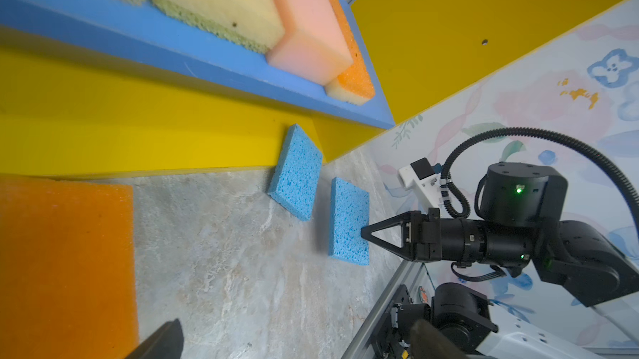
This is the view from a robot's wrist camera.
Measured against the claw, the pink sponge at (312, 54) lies right.
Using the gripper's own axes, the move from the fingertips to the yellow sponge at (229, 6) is 3.1 cm to the left, 11.4 cm up and 8.4 cm forward.
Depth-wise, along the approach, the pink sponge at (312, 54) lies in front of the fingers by 13.1 cm.
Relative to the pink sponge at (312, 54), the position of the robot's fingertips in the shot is lower.
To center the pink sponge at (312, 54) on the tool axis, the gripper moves 1.4 cm to the right and 9.7 cm up.
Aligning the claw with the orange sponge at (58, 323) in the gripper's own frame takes 13.8 cm to the left and 3.7 cm down.
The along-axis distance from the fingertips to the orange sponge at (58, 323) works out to 3.4 cm.
